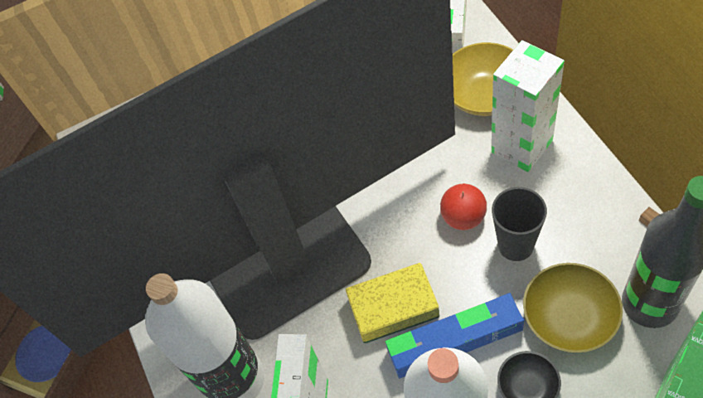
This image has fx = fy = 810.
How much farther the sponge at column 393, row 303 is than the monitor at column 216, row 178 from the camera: 14.7cm.
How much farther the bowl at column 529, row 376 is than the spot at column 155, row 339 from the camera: 16.0cm.
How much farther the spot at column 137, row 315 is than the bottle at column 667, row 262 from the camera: 16.0cm.
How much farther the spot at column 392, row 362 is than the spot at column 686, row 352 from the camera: 23.1cm.
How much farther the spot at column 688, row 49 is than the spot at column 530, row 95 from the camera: 38.6cm.
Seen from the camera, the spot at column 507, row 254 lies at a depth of 115.6cm.
